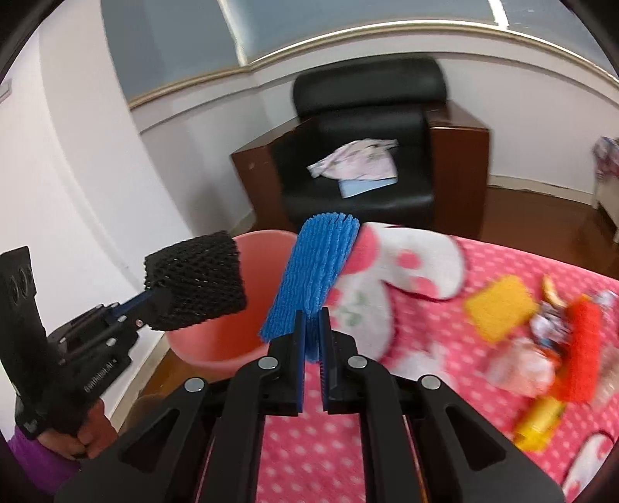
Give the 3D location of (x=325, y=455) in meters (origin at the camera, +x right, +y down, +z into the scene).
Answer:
(0.013, 0.169, 0.147)

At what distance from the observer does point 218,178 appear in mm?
1216

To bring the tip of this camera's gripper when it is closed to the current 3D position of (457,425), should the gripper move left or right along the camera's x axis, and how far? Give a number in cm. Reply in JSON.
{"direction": "right", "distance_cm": 4.3}

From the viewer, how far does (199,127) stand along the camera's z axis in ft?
3.373

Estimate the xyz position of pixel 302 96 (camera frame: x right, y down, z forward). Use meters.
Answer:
(-0.042, -0.844, 1.065)

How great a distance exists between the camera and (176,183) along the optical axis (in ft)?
3.294

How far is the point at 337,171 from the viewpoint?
0.827 meters

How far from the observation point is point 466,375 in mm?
162

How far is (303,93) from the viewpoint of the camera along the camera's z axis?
3.464 ft

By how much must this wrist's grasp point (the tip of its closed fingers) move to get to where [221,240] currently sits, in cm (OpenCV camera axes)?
(-7.3, -4.9, 5.5)

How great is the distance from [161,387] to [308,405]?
37.17 inches

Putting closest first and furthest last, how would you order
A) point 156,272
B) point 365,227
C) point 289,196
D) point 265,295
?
point 156,272 < point 365,227 < point 265,295 < point 289,196

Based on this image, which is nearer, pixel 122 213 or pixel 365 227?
pixel 365 227

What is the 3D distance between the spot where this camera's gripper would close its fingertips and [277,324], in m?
0.023

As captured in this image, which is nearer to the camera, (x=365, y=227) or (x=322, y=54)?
(x=365, y=227)

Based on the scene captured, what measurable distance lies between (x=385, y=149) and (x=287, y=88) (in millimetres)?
838

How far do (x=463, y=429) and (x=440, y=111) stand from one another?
94.9 centimetres

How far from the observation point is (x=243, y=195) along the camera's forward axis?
55.62 inches

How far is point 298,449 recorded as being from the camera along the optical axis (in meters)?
0.155

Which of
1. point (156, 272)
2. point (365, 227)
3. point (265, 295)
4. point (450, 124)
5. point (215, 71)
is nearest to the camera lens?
point (156, 272)

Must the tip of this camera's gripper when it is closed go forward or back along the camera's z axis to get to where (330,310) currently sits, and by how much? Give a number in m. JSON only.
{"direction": "forward", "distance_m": 0.124}

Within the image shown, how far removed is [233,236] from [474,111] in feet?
5.212

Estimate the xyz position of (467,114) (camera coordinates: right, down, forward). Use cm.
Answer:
(56.1, -50.2, 60.0)

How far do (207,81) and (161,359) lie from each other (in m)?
1.414

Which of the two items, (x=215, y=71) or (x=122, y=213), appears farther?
(x=215, y=71)

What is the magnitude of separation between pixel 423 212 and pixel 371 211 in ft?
0.549

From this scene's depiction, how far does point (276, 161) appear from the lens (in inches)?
32.27
